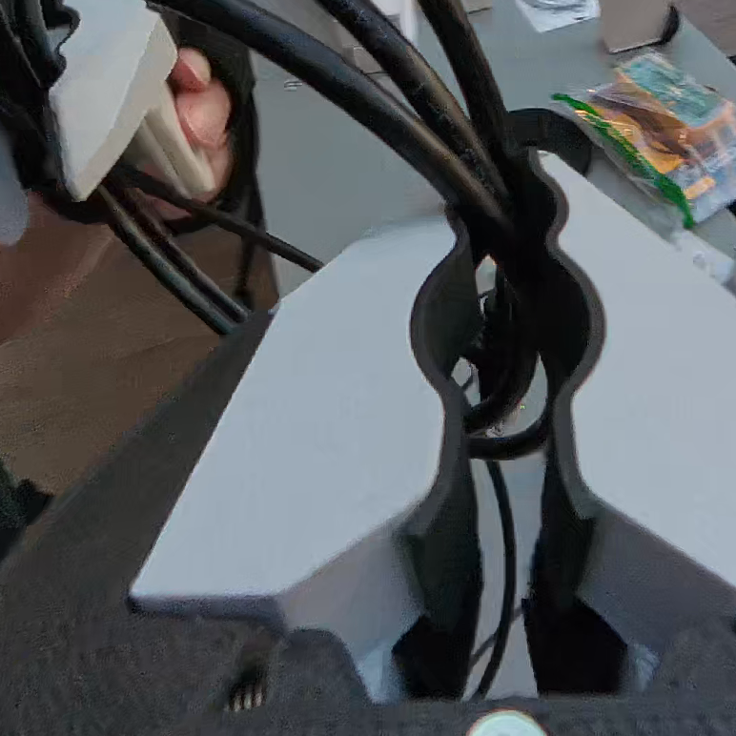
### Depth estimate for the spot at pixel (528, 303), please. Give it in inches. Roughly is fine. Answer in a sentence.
The camera is separated from the spot at pixel (528, 303) by 5 in.

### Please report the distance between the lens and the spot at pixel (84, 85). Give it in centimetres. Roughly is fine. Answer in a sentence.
The spot at pixel (84, 85) has a depth from the camera of 20 cm.

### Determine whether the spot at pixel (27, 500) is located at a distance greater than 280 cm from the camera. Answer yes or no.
No.

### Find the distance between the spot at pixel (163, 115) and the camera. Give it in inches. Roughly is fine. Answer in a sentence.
Along the camera's viewing axis, the spot at pixel (163, 115) is 9 in out.

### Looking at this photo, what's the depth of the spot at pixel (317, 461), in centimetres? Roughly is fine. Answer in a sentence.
The estimated depth of the spot at pixel (317, 461) from the camera is 8 cm.

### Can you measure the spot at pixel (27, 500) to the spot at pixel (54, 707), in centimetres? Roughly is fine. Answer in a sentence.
A straight line from the spot at pixel (27, 500) to the spot at pixel (54, 707) would be 127 cm long.

